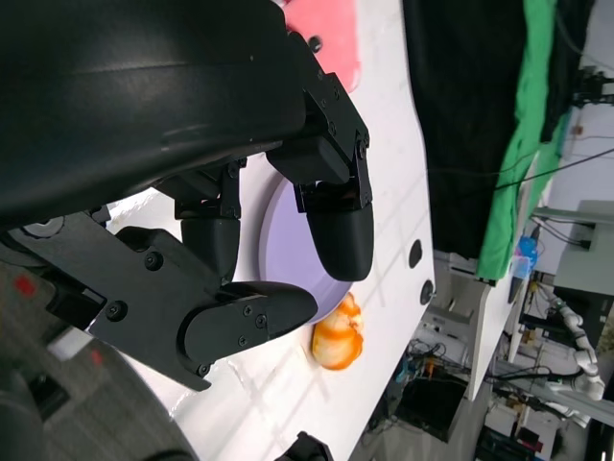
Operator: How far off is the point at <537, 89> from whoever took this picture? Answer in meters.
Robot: About 0.893 m
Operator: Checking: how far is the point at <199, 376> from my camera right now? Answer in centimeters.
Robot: About 9.3 cm
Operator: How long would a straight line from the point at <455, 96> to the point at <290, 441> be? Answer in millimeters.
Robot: About 769 mm
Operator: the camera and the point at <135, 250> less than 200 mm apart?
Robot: Yes
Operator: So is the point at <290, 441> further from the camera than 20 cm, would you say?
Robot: Yes
